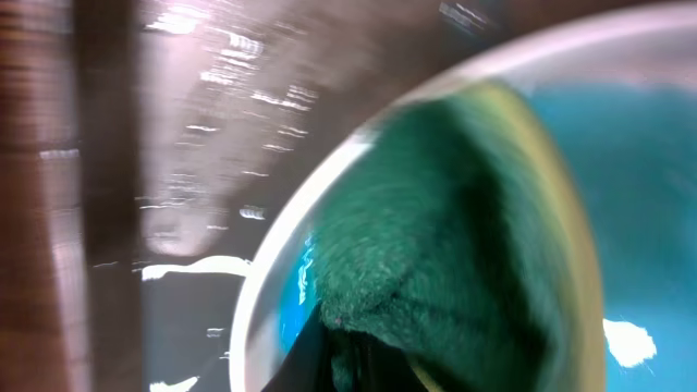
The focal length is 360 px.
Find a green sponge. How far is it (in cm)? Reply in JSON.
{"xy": [443, 246], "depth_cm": 8.9}
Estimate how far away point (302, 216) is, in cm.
8.9
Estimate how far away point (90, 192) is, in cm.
10.3
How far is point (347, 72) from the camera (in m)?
0.087
